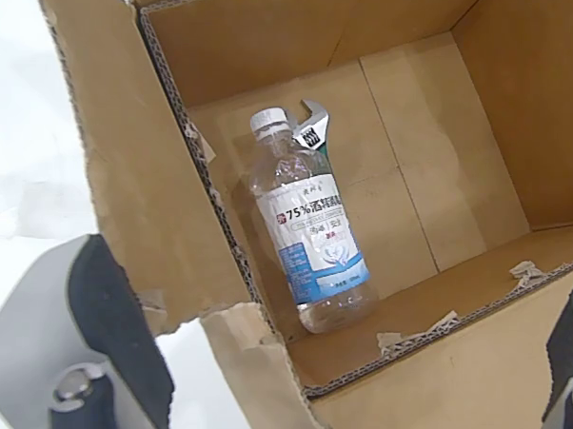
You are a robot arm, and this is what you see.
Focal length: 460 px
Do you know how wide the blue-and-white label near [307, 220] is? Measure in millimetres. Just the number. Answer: 59
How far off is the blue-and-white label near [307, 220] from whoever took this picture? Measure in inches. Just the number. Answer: 13.7
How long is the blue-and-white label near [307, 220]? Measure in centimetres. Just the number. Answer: 9.0
